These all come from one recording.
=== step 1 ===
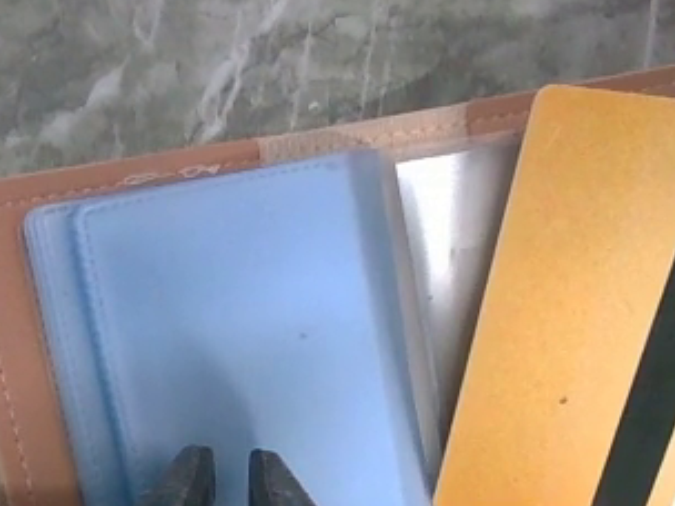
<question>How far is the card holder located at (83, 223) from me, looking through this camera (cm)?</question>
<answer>Approximately 13.8 centimetres</answer>
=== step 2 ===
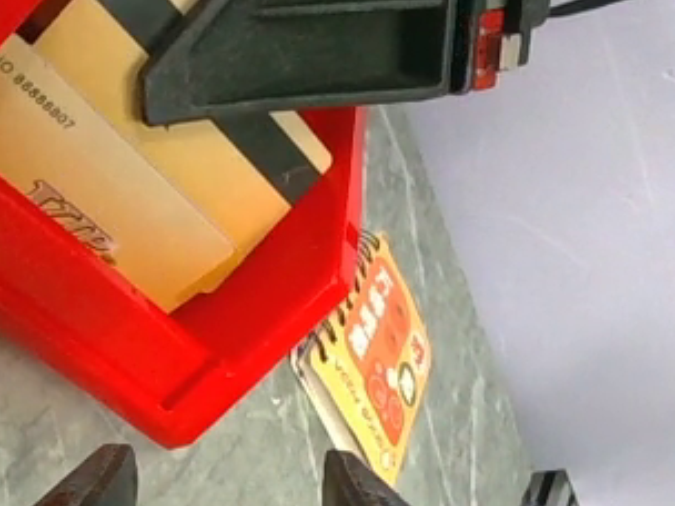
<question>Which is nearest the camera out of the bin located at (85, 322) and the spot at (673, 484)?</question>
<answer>The bin located at (85, 322)</answer>
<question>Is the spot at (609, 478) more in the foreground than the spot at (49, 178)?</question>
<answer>No</answer>
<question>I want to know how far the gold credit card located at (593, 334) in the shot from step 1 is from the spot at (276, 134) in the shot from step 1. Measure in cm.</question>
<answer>Approximately 7.1 centimetres</answer>
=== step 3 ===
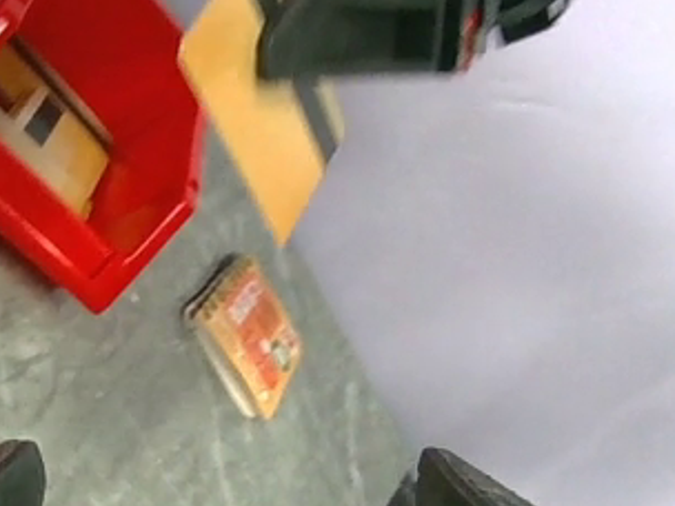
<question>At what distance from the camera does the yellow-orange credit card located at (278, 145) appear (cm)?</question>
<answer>Approximately 28.5 centimetres</answer>
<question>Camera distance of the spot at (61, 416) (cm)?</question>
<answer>Approximately 37.4 centimetres</answer>
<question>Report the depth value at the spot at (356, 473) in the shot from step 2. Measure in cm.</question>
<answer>Approximately 12.7 centimetres</answer>
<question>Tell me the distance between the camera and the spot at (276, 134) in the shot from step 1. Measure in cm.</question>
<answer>Approximately 16.8 centimetres</answer>
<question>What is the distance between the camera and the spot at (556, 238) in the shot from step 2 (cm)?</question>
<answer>Approximately 56.7 centimetres</answer>
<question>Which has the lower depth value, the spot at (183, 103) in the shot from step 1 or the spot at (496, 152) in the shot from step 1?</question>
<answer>The spot at (183, 103) in the shot from step 1</answer>
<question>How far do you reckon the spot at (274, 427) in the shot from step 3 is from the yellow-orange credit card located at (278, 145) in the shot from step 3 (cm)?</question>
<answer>Approximately 29.4 centimetres</answer>
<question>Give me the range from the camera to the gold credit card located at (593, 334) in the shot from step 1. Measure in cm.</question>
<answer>Approximately 16.9 centimetres</answer>
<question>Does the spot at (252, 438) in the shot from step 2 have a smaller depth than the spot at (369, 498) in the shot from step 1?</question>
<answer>No</answer>
